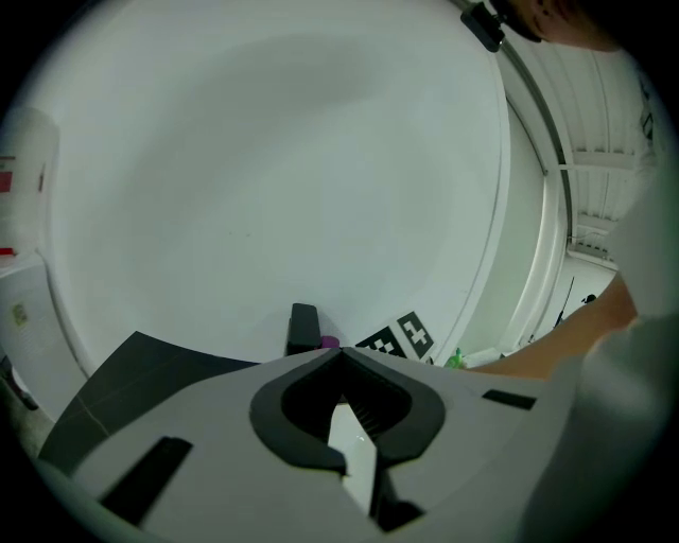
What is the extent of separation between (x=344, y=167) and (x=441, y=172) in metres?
0.234

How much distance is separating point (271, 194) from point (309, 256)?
0.123 meters

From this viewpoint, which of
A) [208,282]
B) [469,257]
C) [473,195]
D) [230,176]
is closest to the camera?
[230,176]

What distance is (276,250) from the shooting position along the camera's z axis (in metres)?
0.265

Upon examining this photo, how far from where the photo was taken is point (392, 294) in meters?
0.359

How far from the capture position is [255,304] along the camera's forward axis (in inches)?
11.21

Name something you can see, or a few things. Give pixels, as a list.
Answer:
- faucet (302,327)

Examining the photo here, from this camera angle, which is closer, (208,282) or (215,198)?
(215,198)

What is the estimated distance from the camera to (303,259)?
28.2 centimetres

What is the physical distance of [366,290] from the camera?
336mm

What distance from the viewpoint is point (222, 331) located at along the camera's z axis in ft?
0.933

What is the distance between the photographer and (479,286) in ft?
1.550

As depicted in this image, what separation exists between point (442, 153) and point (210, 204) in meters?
0.483

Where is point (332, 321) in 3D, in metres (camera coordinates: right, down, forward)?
(-0.017, 0.111, 0.339)

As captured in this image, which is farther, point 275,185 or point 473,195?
point 473,195

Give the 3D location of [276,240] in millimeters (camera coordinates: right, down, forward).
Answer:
(-109, -53, 259)

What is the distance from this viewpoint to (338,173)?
0.249m

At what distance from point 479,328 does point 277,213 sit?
1186 millimetres
